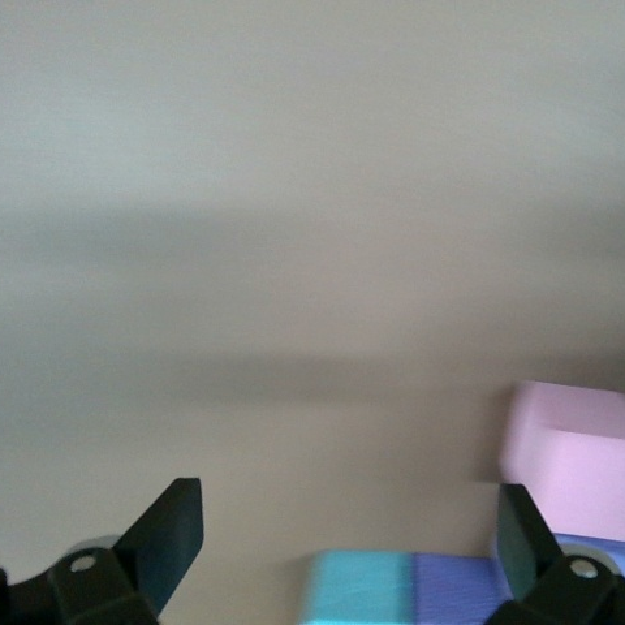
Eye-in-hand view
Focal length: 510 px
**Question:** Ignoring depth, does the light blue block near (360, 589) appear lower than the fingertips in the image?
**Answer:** yes

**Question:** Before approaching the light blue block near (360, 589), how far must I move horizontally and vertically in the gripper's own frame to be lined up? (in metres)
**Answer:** left by 0.005 m, down by 0.124 m

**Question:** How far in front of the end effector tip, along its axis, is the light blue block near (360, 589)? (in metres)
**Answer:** 0.145 m

